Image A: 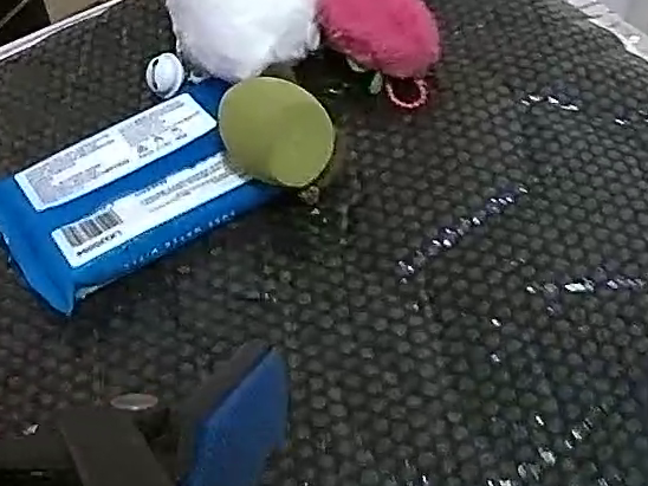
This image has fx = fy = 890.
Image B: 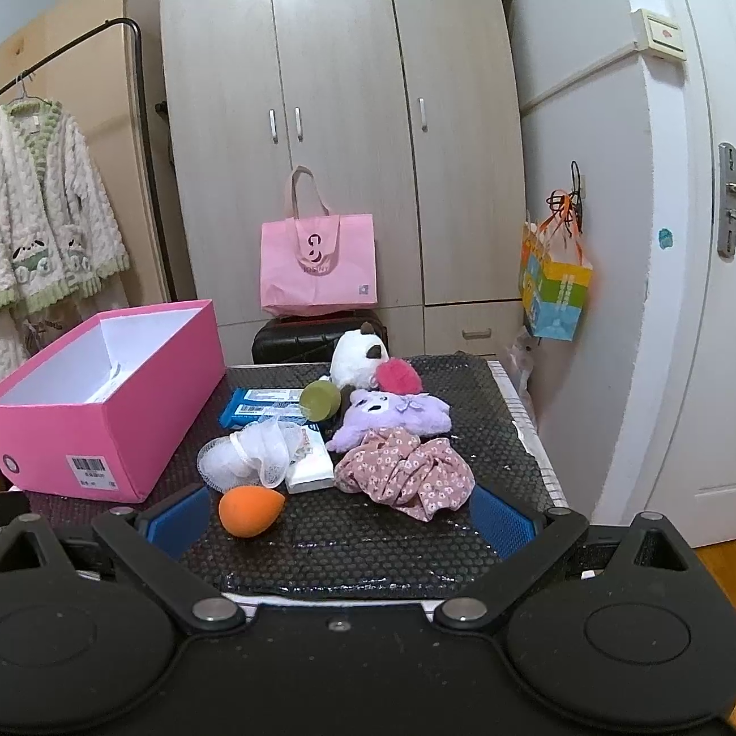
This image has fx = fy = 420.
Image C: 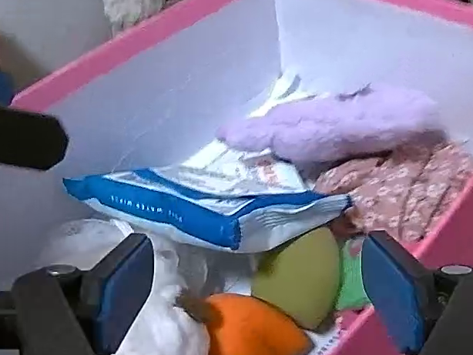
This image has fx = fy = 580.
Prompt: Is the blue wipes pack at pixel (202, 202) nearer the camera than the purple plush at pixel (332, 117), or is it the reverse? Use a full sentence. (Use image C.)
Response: Out of the blue wipes pack at pixel (202, 202) and the purple plush at pixel (332, 117), closest to the camera is the blue wipes pack.

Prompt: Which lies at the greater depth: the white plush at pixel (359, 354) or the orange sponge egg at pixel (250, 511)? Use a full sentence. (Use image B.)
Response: Of the white plush at pixel (359, 354) and the orange sponge egg at pixel (250, 511), the one sitting further away is the white plush.

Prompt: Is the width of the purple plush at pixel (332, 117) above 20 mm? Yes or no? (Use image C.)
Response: Yes.

